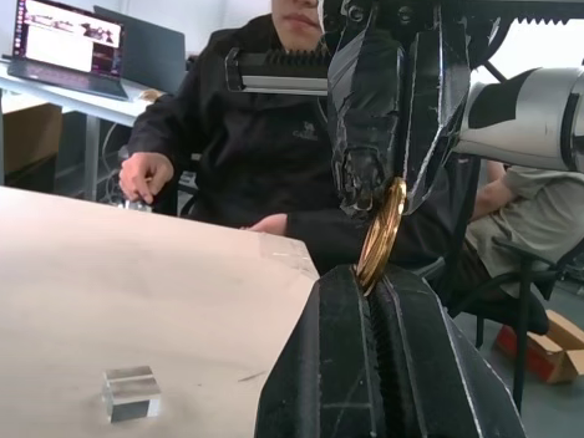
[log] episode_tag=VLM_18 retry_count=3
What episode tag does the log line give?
The episode tag is VLM_18.
Which sits closer to the camera, point (214, 188) or point (346, 74), in this frame? Use a full sentence.
Between point (214, 188) and point (346, 74), the one more in the foreground is point (346, 74).
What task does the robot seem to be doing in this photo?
handling a coin with grippers
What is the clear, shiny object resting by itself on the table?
a transparent cube
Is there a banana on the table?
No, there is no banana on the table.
Is point (578, 192) nearer to the camera than point (355, 193), or the other way round? Use a full sentence.
Between point (355, 193) and point (578, 192), the lens is nearest to point (355, 193).
The person at (247, 137) and the coin at (380, 235): which one is nearer to the camera? Use a full sentence.
When the person at (247, 137) and the coin at (380, 235) are compared by distance to the camera, the closer is the coin.
